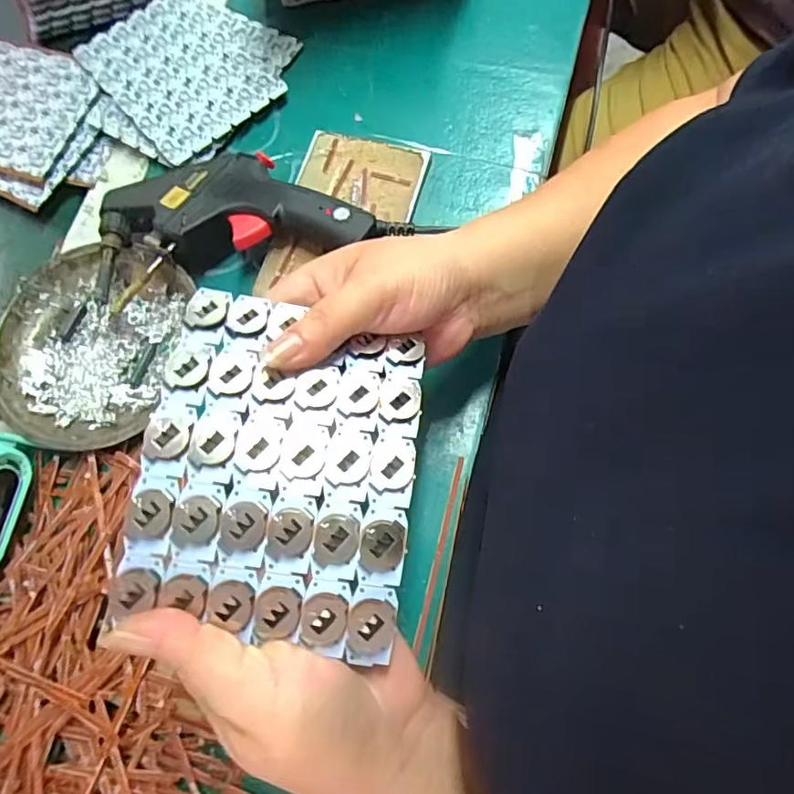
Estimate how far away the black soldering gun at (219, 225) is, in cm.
36.9
